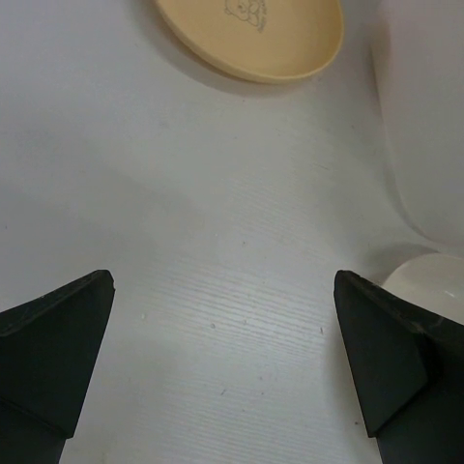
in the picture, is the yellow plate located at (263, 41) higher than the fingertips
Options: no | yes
yes
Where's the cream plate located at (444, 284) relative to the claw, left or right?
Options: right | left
right
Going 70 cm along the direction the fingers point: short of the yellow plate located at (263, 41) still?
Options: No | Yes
No
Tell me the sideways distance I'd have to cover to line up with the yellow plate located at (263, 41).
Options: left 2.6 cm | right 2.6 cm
right 2.6 cm
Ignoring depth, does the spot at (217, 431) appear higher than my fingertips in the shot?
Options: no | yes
no
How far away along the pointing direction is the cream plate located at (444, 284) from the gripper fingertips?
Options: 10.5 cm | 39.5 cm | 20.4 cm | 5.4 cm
10.5 cm
